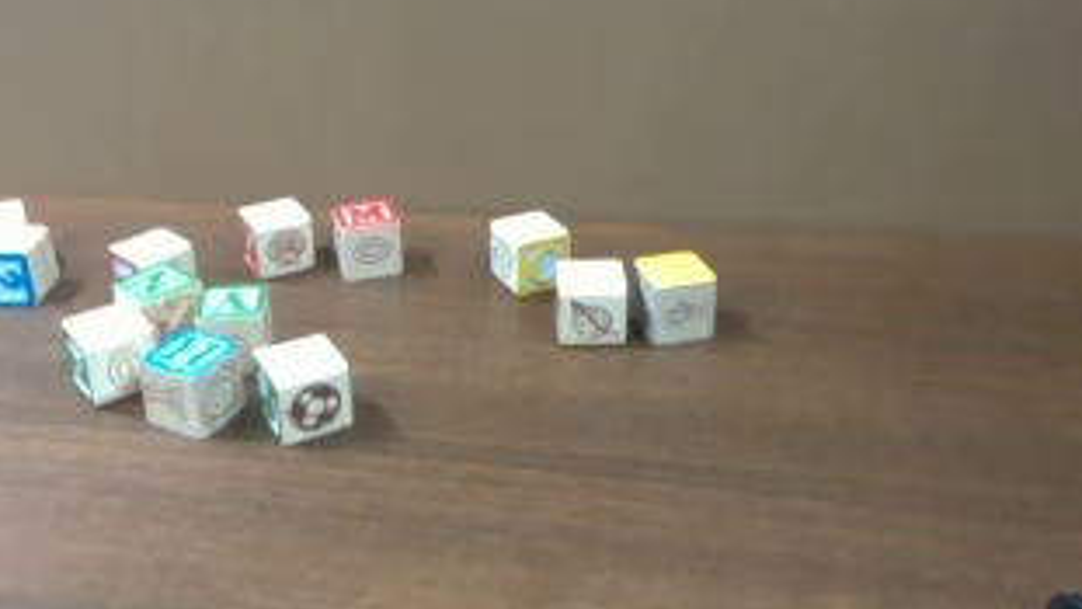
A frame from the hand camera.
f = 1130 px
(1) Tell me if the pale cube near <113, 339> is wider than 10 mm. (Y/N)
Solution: Y
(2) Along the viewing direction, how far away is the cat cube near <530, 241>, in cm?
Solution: about 54.5 cm
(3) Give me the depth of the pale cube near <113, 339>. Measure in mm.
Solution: about 469 mm
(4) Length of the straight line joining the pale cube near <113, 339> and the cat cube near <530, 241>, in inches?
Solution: about 7.7 in
